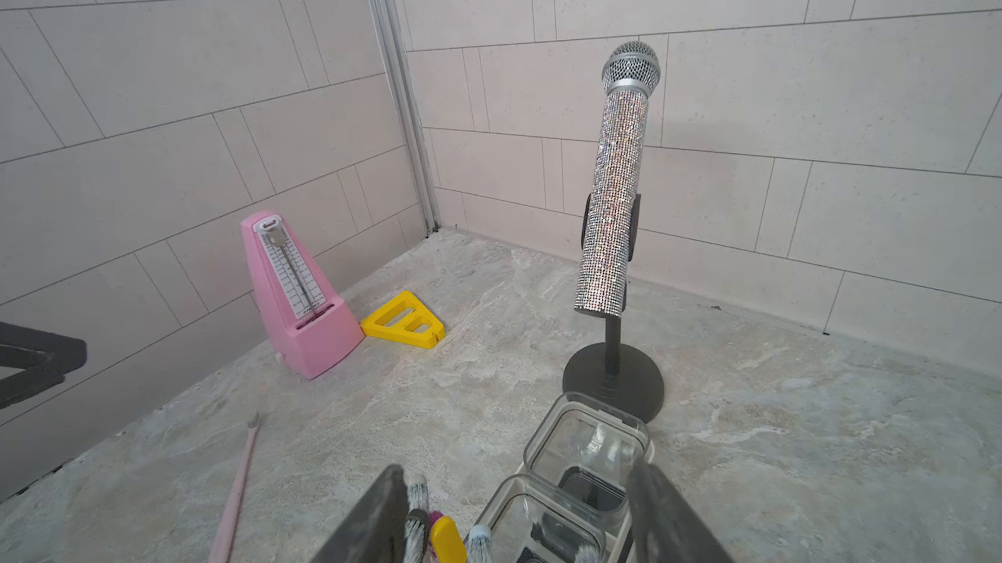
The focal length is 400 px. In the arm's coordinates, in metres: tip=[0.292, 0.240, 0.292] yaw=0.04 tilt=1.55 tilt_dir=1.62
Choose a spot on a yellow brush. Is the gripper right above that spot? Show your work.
Yellow brush: at (443, 535)
Spot straight below the gripper: below the picture
Error right in the picture ~ -0.048 m
Error up in the picture ~ 0.043 m
Picture right, in the arm's axes = (cos(yaw), sin(yaw)) = (cos(0.04), sin(0.04)) = (0.999, 0.040)
Picture up, in the arm's axes = (-sin(yaw), cos(yaw)) = (-0.040, 0.999)
Move = error right * picture right + error up * picture up = -0.048 * (0.999, 0.040) + 0.043 * (-0.040, 0.999) = (-0.050, 0.041) m
Goal = tip + move = (0.292, 0.240) + (-0.050, 0.041) = (0.242, 0.281) m
Distance to move = sqrt((-0.050)**2 + 0.041**2) = 0.065 m
Lined up (within 0.02 m)? 0.065 >= 0.02, so no
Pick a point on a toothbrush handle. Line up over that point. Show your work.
Toothbrush handle: at (222, 545)
Spot straight below the gripper: below the picture
Error right in the picture ~ -0.322 m
Error up in the picture ~ 0.150 m
Picture right, in the arm's axes = (cos(yaw), sin(yaw)) = (cos(0.04), sin(0.04)) = (0.999, 0.040)
Picture up, in the arm's axes = (-sin(yaw), cos(yaw)) = (-0.040, 0.999)
Move = error right * picture right + error up * picture up = -0.322 * (0.999, 0.040) + 0.150 * (-0.040, 0.999) = (-0.328, 0.137) m
Goal = tip + move = (0.292, 0.240) + (-0.328, 0.137) = (-0.036, 0.377) m
Distance to move = sqrt((-0.328)**2 + 0.137**2) = 0.355 m
Already lined up (within 0.02 m)? 0.355 >= 0.02, so no
